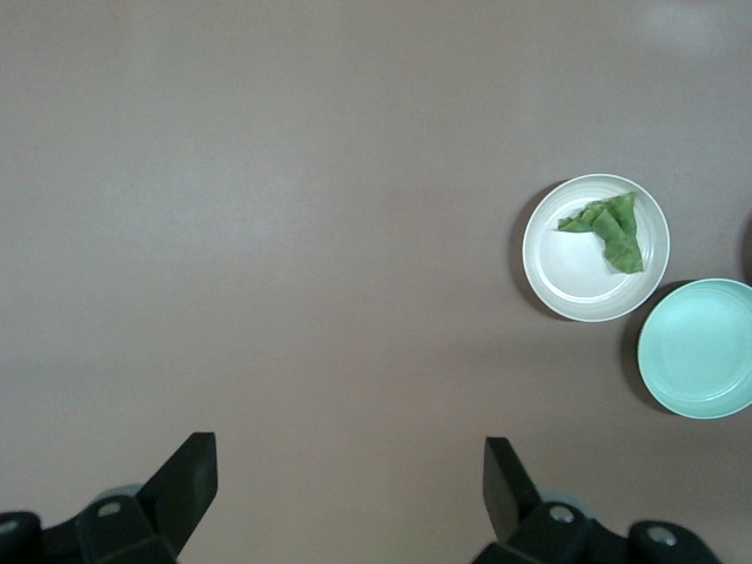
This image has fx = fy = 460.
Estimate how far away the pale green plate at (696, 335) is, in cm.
65.4
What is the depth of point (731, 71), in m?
0.61
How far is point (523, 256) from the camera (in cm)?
60.7
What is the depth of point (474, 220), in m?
0.63
